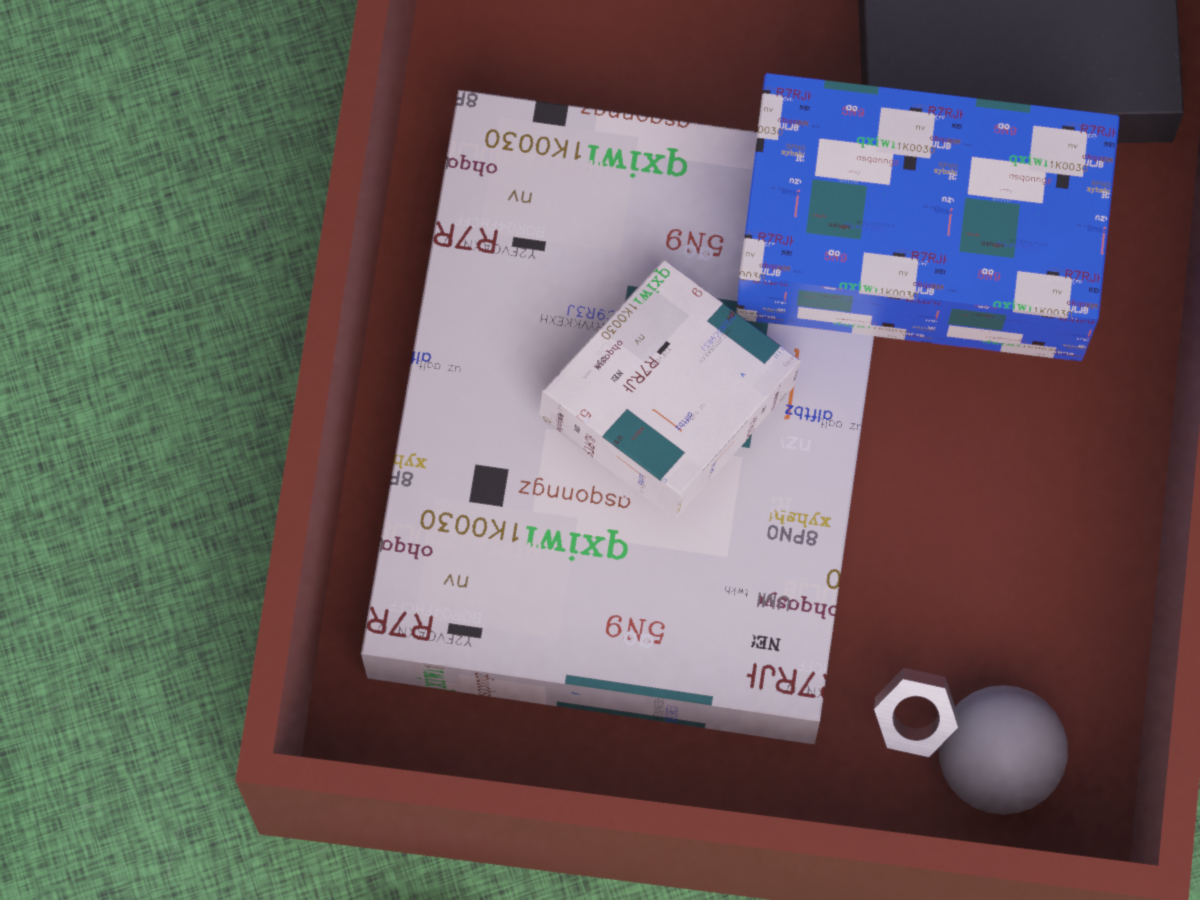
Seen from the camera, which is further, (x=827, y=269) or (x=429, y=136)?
(x=429, y=136)

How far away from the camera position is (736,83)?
6.361ft

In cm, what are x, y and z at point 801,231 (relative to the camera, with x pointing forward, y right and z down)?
(179.5, 8.8, -9.5)

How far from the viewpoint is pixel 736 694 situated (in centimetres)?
180.7

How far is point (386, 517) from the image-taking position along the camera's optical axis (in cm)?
183.0

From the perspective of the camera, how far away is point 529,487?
1.833 meters

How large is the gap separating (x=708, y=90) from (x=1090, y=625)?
0.309 m

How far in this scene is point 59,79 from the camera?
76.53 inches

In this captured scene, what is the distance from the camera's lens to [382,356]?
1902 mm

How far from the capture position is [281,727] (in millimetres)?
1753

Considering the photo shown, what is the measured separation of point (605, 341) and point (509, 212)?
0.092 meters

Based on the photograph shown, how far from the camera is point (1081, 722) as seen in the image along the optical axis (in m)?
1.854

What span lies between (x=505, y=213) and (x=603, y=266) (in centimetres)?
5.1

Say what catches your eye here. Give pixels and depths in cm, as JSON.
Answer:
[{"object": "box", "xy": [927, 217], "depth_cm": 179.6}]

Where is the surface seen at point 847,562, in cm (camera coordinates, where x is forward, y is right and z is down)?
(187.5, 11.2, 5.1)

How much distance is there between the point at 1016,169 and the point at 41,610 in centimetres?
48.2

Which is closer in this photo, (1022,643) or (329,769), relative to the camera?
(329,769)

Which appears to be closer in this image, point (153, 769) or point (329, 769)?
point (329, 769)
